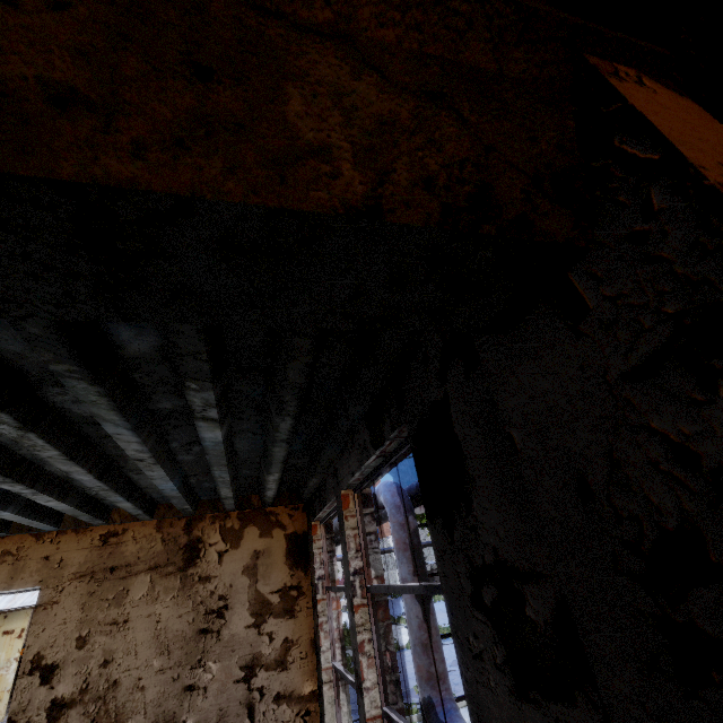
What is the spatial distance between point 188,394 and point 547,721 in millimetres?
2006

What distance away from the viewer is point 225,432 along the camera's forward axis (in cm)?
276

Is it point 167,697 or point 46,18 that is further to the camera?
point 167,697

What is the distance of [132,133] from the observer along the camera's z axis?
1.45 ft

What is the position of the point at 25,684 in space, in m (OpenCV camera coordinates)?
(-3.61, 3.47, 3.89)

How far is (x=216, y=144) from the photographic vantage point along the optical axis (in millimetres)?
469

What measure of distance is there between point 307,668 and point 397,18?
5975 mm

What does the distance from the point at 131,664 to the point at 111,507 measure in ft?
5.85

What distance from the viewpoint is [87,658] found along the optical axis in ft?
13.5

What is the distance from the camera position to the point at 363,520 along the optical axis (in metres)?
3.29

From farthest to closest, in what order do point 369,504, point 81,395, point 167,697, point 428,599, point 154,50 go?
point 428,599
point 167,697
point 369,504
point 81,395
point 154,50

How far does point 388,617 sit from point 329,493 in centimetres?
128

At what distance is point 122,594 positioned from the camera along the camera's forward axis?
446 cm

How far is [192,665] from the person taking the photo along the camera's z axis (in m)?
4.29

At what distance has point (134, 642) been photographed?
427cm

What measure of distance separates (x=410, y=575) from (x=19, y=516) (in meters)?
6.16

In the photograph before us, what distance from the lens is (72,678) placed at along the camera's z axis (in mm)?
3996

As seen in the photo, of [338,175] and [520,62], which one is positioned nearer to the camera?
[338,175]

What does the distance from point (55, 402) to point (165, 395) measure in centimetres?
62

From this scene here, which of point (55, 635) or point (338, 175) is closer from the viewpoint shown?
point (338, 175)

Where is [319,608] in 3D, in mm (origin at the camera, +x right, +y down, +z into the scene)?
(-531, 3097, 4535)

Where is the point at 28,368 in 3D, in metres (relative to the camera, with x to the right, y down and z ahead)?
(-1.75, 0.04, 1.90)

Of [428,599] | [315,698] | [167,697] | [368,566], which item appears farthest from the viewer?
[428,599]
